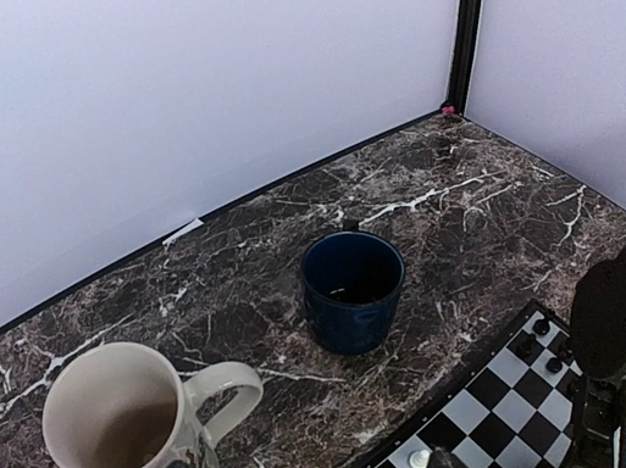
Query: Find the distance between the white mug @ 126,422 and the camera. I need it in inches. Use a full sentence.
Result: The white mug @ 126,422 is at a depth of 11.1in.
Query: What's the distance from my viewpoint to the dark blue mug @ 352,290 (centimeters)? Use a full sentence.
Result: The dark blue mug @ 352,290 sits 41.9cm from the camera.
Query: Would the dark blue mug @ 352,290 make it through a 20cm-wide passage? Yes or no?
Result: Yes.
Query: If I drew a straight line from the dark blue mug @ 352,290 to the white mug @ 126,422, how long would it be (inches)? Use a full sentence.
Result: The vector from the dark blue mug @ 352,290 to the white mug @ 126,422 has a length of 9.7in.
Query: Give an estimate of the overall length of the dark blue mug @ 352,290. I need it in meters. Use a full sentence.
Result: The overall length of the dark blue mug @ 352,290 works out to 0.114m.
